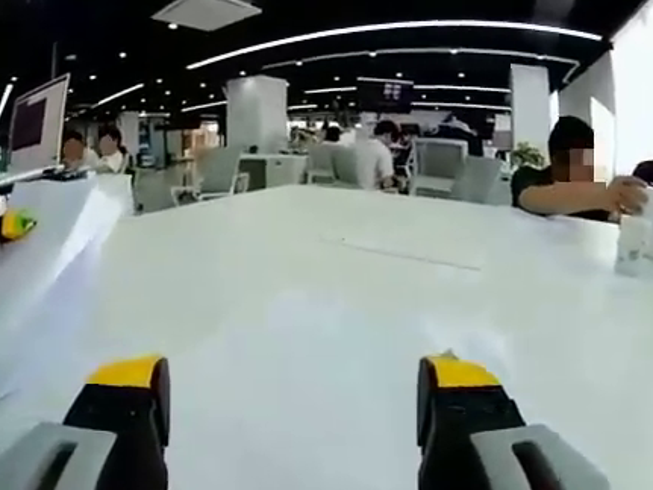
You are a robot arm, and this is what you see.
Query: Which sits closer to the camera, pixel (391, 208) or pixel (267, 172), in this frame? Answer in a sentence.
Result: The closer one is pixel (391, 208).
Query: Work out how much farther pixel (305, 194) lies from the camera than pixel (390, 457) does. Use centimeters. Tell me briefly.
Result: By about 87.4 centimeters.
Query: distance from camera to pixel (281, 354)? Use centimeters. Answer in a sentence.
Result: I'd say 25.1 centimeters.
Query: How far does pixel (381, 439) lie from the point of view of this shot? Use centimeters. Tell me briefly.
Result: 16.7 centimeters, roughly.
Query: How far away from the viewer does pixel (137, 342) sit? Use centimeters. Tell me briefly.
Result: About 24.0 centimeters.
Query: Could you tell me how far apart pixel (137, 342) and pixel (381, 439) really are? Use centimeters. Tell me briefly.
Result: About 21.6 centimeters.
